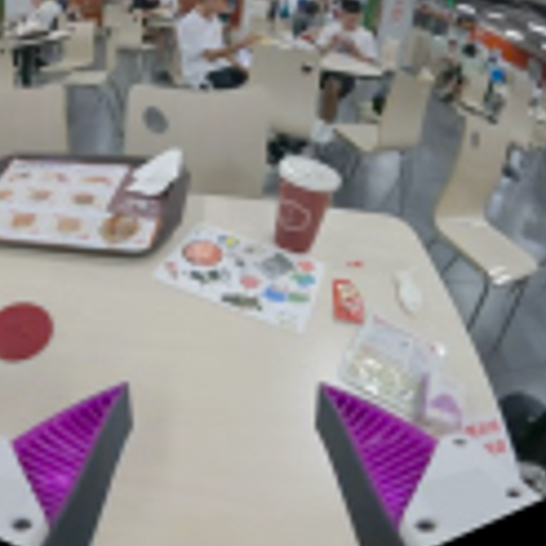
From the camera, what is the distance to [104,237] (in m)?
0.538

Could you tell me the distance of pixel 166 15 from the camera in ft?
11.841

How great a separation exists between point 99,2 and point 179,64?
14.770 feet

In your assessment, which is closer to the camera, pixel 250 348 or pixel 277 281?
pixel 250 348

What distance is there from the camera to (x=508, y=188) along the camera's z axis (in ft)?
11.108

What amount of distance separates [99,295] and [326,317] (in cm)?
29.5

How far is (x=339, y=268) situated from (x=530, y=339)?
73.00 inches

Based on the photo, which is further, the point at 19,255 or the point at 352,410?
the point at 19,255

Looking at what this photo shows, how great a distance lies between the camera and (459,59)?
5.026m

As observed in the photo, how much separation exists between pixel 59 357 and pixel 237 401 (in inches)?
7.95

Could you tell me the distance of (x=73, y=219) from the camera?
551 millimetres

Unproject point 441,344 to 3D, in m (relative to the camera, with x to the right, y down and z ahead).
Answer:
(0.238, 0.101, 0.501)

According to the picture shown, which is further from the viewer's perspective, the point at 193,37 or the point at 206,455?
the point at 193,37

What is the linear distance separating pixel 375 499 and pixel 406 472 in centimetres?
1.5

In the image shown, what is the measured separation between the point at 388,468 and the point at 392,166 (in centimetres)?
347.2

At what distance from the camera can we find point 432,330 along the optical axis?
1.702 feet

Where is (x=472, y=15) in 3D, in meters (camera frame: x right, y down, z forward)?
(4.258, -5.002, 5.690)

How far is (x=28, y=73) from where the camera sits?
2375 mm

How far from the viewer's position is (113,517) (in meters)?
0.266

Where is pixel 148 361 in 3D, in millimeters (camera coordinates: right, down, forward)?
(-134, 99, 403)

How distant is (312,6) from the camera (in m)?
3.914

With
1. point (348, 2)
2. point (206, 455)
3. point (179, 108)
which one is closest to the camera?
point (206, 455)

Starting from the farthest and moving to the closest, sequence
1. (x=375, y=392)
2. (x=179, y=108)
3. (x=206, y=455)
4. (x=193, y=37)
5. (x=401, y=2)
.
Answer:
(x=401, y=2)
(x=193, y=37)
(x=179, y=108)
(x=375, y=392)
(x=206, y=455)
